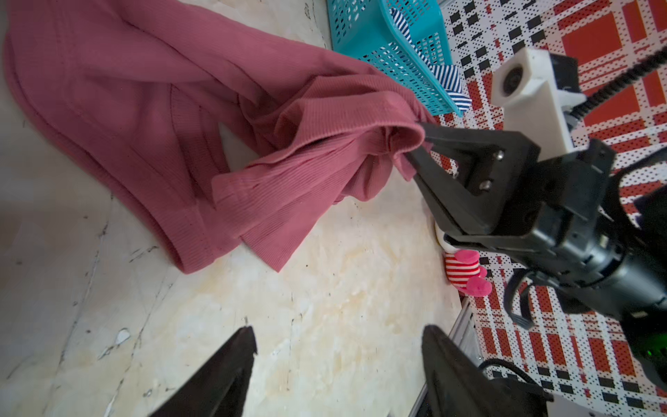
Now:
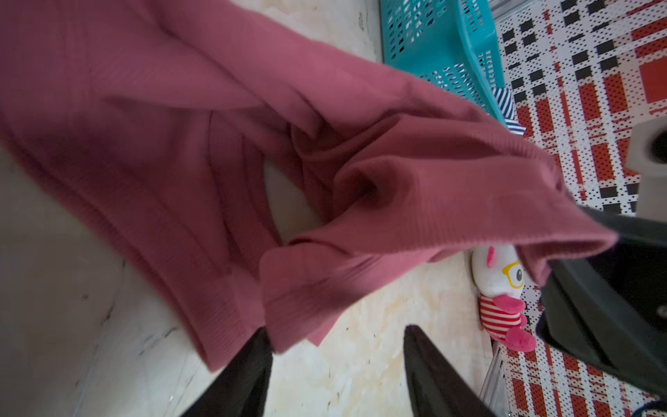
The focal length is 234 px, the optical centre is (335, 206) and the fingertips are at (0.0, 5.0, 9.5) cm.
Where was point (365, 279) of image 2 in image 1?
[286, 183]
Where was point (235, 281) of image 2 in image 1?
[199, 209]
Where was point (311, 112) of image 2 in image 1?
[250, 81]
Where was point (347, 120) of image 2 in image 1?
[278, 85]
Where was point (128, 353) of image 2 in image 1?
[121, 260]
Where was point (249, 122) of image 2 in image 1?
[205, 95]
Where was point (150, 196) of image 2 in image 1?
[128, 149]
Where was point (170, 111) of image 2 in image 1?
[138, 87]
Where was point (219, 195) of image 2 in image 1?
[184, 152]
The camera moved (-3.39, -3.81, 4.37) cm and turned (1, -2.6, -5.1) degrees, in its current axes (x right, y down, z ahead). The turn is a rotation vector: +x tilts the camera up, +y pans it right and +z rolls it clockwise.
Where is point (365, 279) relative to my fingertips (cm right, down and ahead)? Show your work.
Match in image 1: (286, 183)
Lens distortion: small
With the camera's turn undone = (286, 183) rotated by (-1, 2.6, 5.1) degrees = (299, 184)
Shift in y = 184 - 279 = -95 px
Pixels from centre = 184 - 206 = -22 px
Depth = (focal length * move down - pixels from centre * move ahead) / shift = (234 * (-3.81) - (-22) * 4.37) / (-95) = (-891.54 - (-96.14)) / (-95) = -795.4 / (-95) = 8.4 cm
Right of the camera = (x - centre x) * depth / focal length = (365 - 335) * 8.4 / 234 = 1.1 cm
Down from the camera = (y - centre y) * depth / focal length = (279 - 206) * 8.4 / 234 = 2.6 cm
From the fingertips = (right, down, depth) - fingertips = (1.1, 2.6, 8.4) - (0.0, 5.0, 9.5) = (1.1, -2.4, -1.1) cm
Between the fingers? no
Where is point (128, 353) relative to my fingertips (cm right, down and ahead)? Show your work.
Match in image 1: (121, 260)
Lens distortion: small
With the camera's turn undone = (121, 260) rotated by (-1, 2.6, 5.1) degrees = (135, 244)
Shift in y = 244 - 353 = -109 px
Pixels from centre = 244 - 206 = 38 px
Depth = (focal length * move down - pixels from centre * move ahead) / shift = (234 * (-3.81) - 38 * 4.37) / (-109) = (-891.54 - 166.06) / (-109) = -1057.6 / (-109) = 9.7 cm
Right of the camera: about -8.7 cm
Down from the camera: about 5.8 cm
From the fingertips = (right, down, depth) - fingertips = (-8.7, 5.8, 9.7) - (0.0, 5.0, 9.5) = (-8.7, 0.8, 0.2) cm
Between the fingers? no
